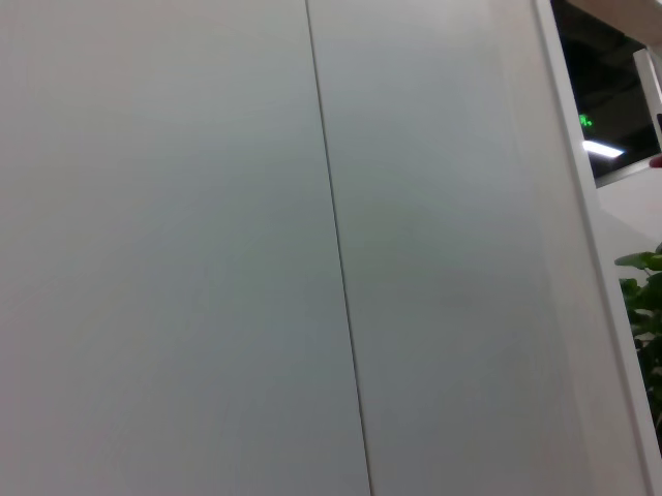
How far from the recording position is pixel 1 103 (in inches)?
16.44

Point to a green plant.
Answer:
[647,300]
